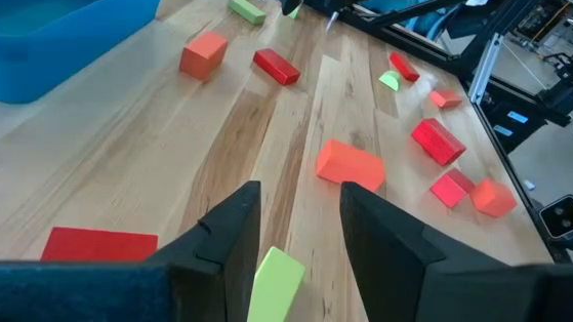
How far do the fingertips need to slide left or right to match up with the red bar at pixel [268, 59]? 2.2 cm left to line up with the red bar at pixel [268, 59].
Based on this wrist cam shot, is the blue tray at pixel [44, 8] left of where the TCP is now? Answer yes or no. yes
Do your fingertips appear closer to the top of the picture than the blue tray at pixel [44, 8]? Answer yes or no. No.
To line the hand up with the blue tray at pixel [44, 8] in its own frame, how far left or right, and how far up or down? In the gripper frame, pointing the fingers straight at the blue tray at pixel [44, 8] calls for a shift of 26.5 cm left and 6.8 cm up.
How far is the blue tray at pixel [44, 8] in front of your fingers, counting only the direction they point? 29.0 cm forward.
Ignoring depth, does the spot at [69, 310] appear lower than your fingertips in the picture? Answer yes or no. Yes.
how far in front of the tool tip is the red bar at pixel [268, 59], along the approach Close to 35.0 cm.
